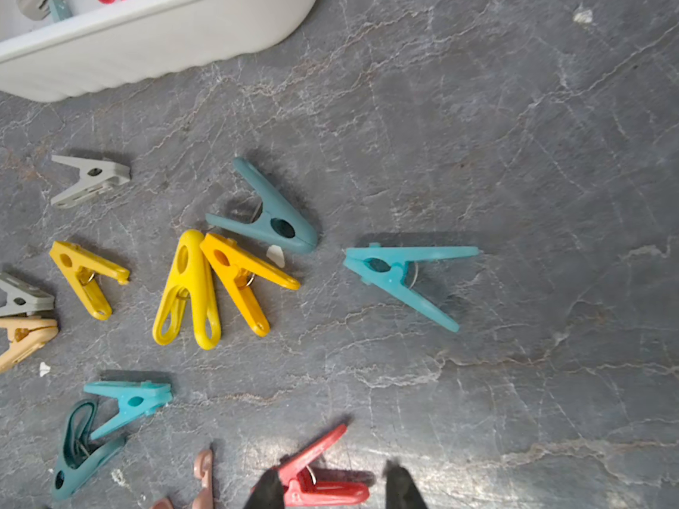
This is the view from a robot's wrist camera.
If the white storage box at x=225, y=5 were slid straight up to the top edge of the photo, would it still be in the left half? Return JSON. Answer: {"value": "yes"}
Reading the objects left to right like words in a sentence, does the teal plastic clothespin at x=380, y=263 come after or before the yellow clothespin at x=236, y=266? Return JSON. Answer: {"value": "after"}
Suppose a straight sweep across the picture passes the yellow clothespin at x=236, y=266 and then the teal plastic clothespin at x=380, y=263. Does it end on the left or right side? Return JSON. Answer: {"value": "right"}
